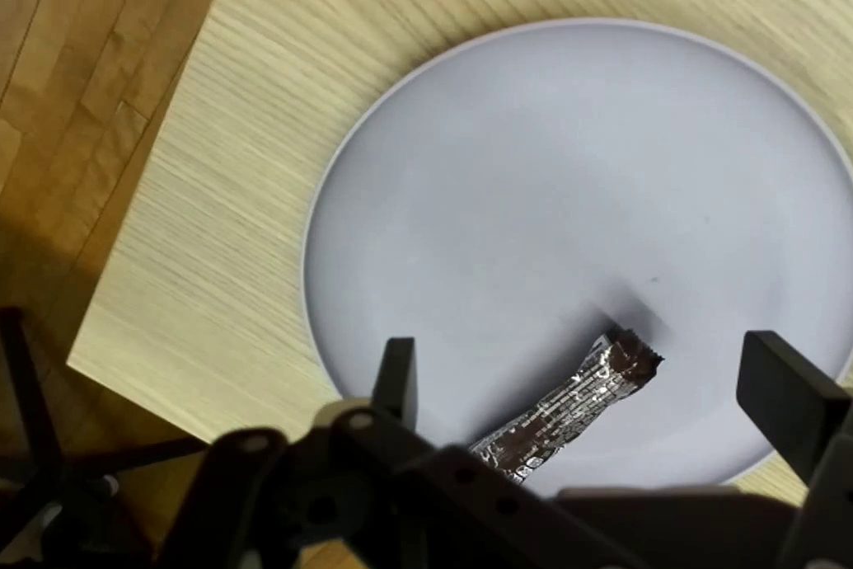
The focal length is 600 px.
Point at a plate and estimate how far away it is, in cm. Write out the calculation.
Position in the image: (508, 205)
Edges: (346, 138), (846, 369)
Apparent size = sqrt((846 - 346)^2 + (369 - 138)^2) = 551 px
Physical size ≈ 26.3 cm
Distance from the camera = focal length * physical size / apparent size = 600 * 26.3 / 551 = 28.6 cm
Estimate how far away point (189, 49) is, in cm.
99.7
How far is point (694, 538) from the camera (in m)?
0.085
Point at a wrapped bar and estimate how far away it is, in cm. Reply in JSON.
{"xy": [560, 416], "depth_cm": 30.0}
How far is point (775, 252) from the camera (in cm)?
27.3
